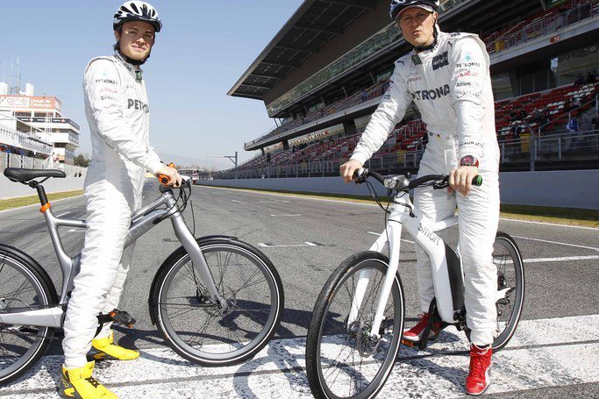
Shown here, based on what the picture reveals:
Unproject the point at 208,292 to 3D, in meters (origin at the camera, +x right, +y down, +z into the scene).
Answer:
(-0.57, 0.57, 2.90)

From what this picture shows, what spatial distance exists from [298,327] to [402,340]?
2.45 ft

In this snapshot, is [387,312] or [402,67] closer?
[387,312]

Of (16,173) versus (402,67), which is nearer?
(16,173)

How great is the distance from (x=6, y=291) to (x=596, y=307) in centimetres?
421

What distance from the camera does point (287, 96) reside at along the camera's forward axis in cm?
6436

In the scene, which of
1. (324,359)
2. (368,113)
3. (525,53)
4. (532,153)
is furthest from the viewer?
(368,113)

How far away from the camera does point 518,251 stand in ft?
10.7

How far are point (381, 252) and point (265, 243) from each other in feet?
17.5

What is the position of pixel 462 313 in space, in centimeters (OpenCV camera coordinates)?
(94, 66, 285)

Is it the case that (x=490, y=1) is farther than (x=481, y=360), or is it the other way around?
(x=490, y=1)

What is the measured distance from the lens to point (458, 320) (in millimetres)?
2840

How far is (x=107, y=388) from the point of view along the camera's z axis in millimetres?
2404

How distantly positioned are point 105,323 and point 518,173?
16163 mm

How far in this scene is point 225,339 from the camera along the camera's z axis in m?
3.02

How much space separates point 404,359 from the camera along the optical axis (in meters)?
2.87

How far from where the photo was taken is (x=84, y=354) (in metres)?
2.36

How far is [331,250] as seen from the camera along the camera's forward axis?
6950 mm

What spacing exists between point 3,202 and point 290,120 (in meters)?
52.3

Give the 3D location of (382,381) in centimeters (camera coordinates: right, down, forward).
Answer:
(40, 89, 241)

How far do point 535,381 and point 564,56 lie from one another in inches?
976

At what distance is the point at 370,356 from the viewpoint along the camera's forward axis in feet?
7.90

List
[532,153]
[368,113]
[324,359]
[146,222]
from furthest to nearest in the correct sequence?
[368,113] → [532,153] → [146,222] → [324,359]
